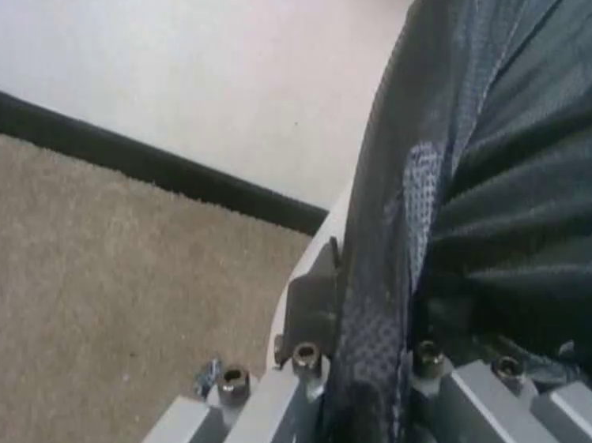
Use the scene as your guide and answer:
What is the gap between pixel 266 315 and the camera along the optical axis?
1.920 feet

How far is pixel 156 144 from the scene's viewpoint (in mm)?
561

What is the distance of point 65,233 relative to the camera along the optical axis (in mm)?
517

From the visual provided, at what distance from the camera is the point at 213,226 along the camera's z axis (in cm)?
60.9

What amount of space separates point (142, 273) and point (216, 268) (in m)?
0.10

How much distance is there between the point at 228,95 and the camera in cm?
50.5

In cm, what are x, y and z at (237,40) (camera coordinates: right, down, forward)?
(-6.6, -15.6, 45.3)

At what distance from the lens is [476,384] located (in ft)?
0.27

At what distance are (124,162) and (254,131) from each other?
0.19 meters

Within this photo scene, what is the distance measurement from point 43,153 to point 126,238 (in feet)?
0.47

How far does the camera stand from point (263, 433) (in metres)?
0.08

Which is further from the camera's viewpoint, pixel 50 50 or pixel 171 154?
pixel 171 154

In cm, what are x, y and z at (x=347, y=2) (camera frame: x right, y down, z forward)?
(5.7, -17.9, 42.2)

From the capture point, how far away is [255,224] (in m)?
0.64

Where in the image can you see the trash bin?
[318, 245]

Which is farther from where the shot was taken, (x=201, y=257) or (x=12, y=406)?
(x=201, y=257)

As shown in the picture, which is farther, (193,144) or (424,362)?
(193,144)

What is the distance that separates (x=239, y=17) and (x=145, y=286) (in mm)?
289
